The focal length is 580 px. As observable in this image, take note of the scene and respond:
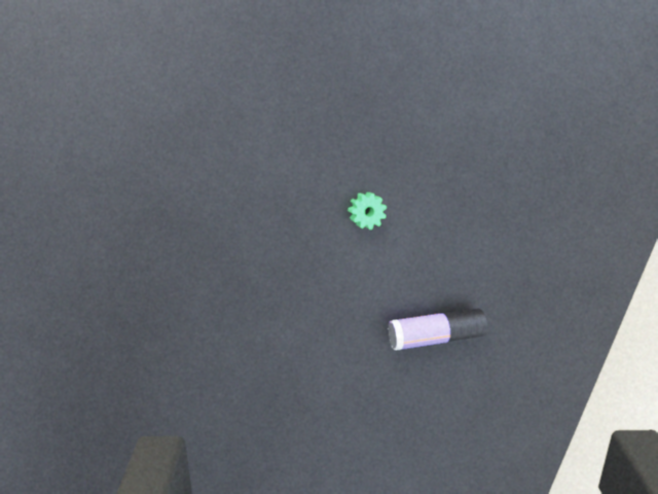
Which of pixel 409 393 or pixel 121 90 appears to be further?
pixel 409 393

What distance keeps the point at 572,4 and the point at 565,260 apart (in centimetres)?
18.9

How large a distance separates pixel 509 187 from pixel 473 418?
18.4 centimetres

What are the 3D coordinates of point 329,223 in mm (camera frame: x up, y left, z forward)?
(16, 0, 408)

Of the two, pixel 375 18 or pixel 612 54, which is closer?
pixel 375 18

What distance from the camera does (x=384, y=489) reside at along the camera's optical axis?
45.7 cm

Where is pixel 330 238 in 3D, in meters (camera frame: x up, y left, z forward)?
(0.006, -0.001, 0.410)

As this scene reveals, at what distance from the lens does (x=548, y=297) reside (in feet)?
1.502

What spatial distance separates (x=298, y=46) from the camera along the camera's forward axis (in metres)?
0.381

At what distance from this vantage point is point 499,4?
1.330 ft

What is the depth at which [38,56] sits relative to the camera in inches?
13.77

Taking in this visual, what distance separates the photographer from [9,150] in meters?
0.356

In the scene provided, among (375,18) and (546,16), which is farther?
(546,16)

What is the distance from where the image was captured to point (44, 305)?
0.377m

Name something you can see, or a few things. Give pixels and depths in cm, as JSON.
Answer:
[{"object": "battery", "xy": [437, 328], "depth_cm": 41.9}, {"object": "gear", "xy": [373, 211], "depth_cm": 40.4}]

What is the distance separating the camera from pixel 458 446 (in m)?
0.465

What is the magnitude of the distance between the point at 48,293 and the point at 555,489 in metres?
0.883

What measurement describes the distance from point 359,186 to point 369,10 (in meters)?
0.117
